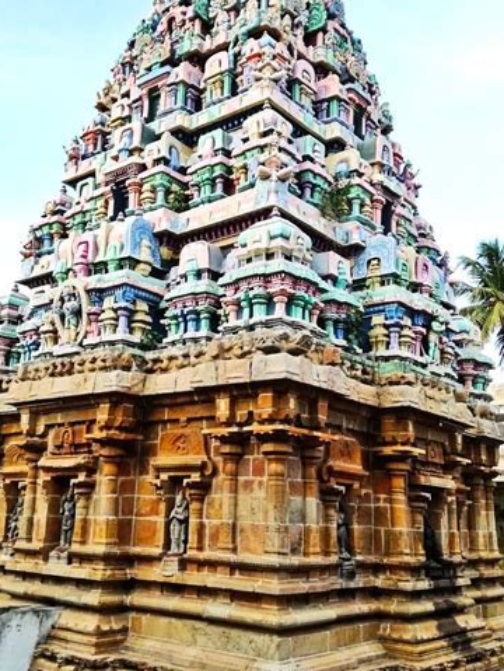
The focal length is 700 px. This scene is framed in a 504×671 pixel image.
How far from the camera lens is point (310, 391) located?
1009 cm

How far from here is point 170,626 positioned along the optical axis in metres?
10.2

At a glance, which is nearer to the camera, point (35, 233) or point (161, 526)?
point (161, 526)

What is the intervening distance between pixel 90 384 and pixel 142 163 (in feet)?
21.0

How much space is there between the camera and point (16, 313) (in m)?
16.8

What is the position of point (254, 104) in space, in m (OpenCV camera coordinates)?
(0.04, -4.89, 14.68)

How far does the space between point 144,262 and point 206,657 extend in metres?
7.32

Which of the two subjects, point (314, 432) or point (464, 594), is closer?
point (314, 432)

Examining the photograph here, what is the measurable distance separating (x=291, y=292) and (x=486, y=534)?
8145 millimetres

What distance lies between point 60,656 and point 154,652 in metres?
1.37

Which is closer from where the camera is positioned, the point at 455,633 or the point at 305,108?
the point at 455,633

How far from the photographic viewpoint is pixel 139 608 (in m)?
10.6

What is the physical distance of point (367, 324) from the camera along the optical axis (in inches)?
544

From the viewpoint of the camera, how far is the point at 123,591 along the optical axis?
10.9m

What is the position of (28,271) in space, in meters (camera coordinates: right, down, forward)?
(-5.61, -1.62, 17.35)

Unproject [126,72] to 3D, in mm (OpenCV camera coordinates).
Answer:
(-3464, -7275, 19082)

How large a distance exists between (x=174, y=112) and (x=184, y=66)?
136cm

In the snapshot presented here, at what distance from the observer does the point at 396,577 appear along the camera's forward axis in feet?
37.4

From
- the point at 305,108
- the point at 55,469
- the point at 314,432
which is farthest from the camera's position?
the point at 305,108

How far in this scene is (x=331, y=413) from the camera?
36.0 ft

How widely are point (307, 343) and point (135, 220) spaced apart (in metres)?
5.48

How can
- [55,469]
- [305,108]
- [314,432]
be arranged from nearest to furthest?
[314,432]
[55,469]
[305,108]

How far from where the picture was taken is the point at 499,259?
3849cm
